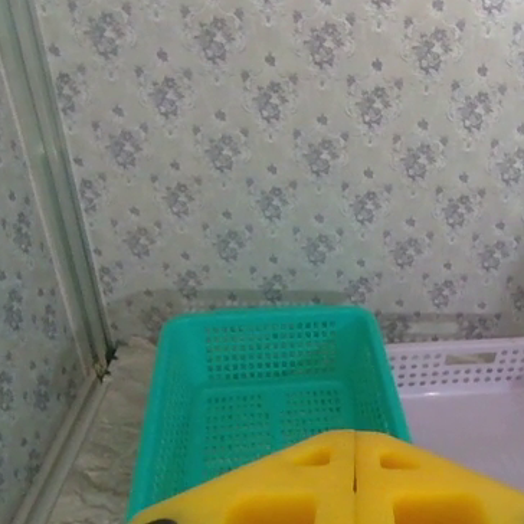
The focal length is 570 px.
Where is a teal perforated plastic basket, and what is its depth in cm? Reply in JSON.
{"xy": [255, 380], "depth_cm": 74.3}
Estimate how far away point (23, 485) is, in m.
0.65
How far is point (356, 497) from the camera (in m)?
0.07
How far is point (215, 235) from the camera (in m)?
0.73
